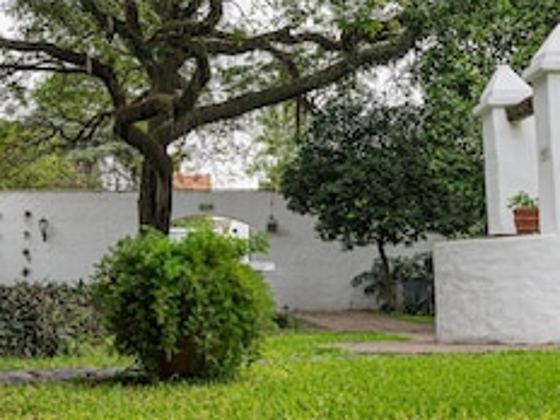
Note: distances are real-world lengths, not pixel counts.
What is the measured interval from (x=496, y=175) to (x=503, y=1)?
8.78 feet

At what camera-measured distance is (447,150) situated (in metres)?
11.8

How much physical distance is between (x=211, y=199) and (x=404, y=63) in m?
7.52

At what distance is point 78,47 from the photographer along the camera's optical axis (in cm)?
1459

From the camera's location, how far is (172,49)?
13581 millimetres

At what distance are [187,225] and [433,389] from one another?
2051 mm

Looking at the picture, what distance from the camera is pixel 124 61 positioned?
16120mm

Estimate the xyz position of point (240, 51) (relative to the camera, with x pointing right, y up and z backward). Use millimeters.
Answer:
(-568, 2253, -14325)

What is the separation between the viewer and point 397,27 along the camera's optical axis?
13347mm

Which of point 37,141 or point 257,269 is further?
point 37,141

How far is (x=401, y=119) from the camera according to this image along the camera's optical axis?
1671cm

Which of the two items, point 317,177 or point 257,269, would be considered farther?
point 317,177

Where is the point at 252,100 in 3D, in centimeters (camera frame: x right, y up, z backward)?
(-40, 160, -1470)

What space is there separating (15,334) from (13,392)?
392 centimetres

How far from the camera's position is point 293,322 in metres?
15.3

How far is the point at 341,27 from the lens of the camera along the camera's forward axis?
13.2 metres

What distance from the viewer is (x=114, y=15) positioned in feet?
42.6

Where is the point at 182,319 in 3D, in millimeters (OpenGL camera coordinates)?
(-581, -644, -6116)

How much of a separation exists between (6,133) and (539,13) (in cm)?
955

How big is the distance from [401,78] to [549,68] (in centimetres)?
646
